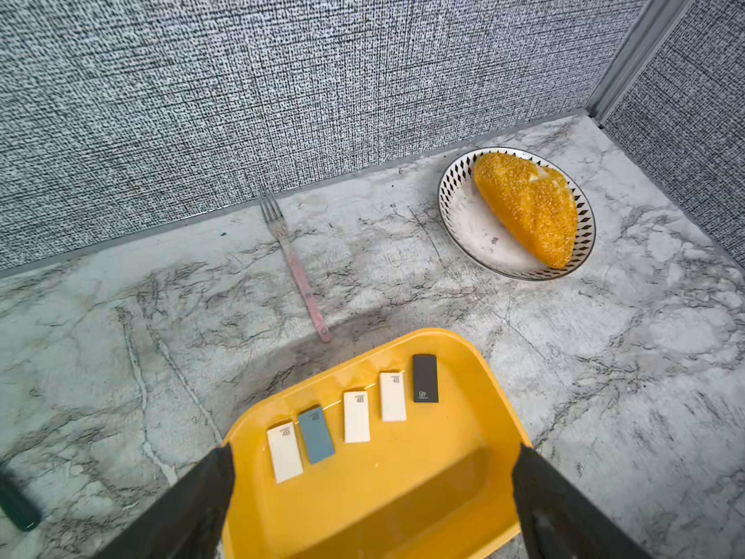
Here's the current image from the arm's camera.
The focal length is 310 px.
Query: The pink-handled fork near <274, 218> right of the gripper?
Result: nope
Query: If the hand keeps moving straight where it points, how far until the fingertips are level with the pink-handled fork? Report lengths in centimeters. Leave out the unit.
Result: 34.4
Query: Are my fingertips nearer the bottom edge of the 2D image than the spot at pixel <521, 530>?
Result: nope
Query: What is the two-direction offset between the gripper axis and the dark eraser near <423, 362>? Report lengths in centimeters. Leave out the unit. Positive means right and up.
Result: 6.0, -12.8
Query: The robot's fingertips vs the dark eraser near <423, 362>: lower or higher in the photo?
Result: lower
